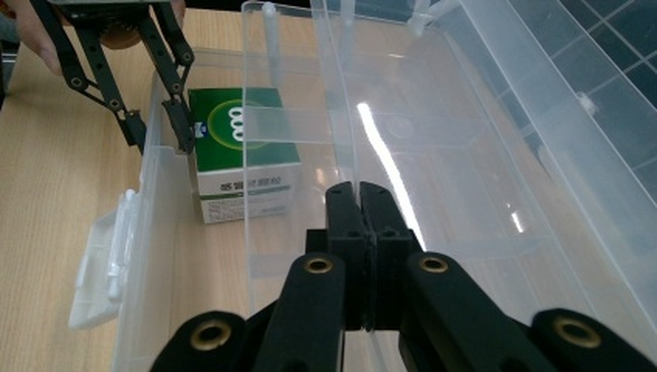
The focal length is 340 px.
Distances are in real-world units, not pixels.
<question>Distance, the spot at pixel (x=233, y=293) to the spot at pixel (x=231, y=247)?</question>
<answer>distance from the spot at pixel (x=233, y=293) to the spot at pixel (x=231, y=247) is roughly 4.0 cm</answer>
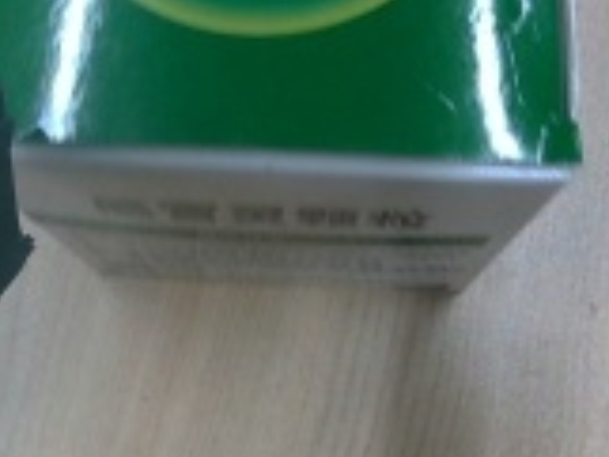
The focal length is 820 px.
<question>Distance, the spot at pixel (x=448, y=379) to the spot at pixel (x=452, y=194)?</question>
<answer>distance from the spot at pixel (x=448, y=379) to the spot at pixel (x=452, y=194) is roughly 6.6 cm</answer>
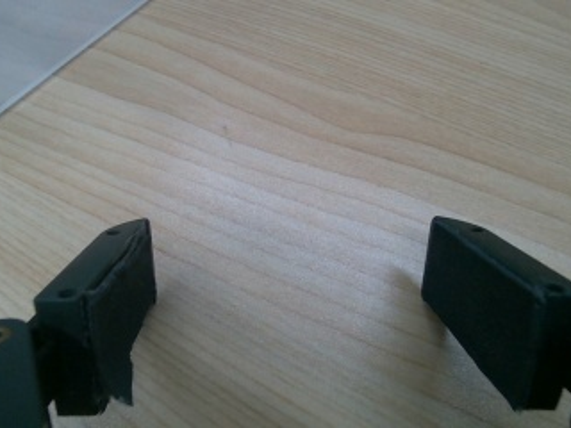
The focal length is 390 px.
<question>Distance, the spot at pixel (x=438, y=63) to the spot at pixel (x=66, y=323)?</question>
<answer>distance from the spot at pixel (x=438, y=63) to the spot at pixel (x=66, y=323) is roughly 15.5 cm</answer>
